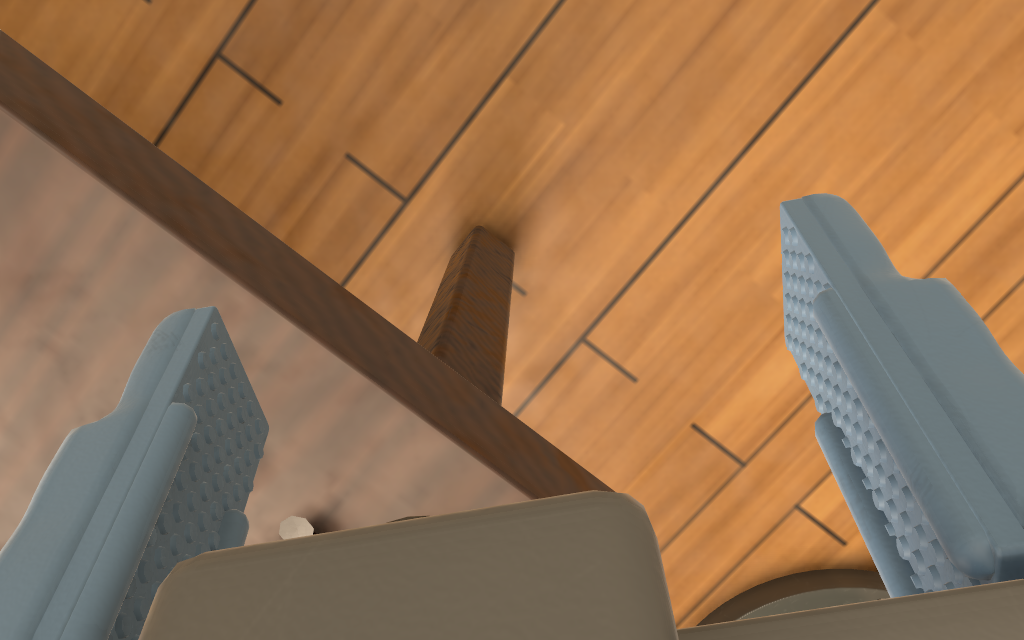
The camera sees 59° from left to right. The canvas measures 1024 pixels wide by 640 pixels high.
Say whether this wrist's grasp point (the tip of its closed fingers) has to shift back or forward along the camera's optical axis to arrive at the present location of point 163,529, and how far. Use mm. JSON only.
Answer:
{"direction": "back", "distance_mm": 36}

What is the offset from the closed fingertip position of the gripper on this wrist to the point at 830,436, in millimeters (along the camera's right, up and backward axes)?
(47, -17, 26)

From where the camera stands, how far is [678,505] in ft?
3.886

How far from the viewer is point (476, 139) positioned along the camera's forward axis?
1.057 meters

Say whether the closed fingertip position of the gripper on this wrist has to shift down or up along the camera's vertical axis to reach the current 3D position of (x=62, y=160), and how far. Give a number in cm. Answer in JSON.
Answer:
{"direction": "up", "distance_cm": 5.2}

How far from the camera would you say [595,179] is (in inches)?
42.02

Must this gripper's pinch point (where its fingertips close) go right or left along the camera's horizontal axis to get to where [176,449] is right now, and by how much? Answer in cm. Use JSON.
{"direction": "left", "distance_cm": 4.5}

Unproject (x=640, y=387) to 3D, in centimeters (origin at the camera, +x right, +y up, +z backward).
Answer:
(16.1, -8.4, -113.9)

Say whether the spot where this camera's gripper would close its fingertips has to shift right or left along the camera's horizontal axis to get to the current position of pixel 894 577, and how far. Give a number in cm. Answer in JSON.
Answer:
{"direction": "right", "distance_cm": 4.8}

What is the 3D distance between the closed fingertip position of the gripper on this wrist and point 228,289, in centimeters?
17.3

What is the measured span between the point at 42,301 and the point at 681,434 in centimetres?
94.0

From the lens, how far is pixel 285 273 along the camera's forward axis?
1.095 feet

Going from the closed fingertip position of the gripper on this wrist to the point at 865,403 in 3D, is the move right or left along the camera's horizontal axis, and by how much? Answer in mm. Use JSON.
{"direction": "right", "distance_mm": 43}

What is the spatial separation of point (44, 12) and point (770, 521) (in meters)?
1.069

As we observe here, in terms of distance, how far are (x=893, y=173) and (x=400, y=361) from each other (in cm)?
88.5

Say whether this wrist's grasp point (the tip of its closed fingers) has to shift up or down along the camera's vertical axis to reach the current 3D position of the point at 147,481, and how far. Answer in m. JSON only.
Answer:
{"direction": "down", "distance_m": 0.021}

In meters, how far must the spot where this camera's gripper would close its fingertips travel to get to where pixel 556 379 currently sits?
0.985

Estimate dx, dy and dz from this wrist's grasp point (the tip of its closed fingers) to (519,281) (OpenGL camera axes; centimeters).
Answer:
(1.0, 4.7, -94.6)

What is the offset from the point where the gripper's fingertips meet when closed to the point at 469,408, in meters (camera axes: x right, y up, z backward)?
(-0.015, -0.034, -0.191)

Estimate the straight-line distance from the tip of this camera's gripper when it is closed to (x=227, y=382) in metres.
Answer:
0.048
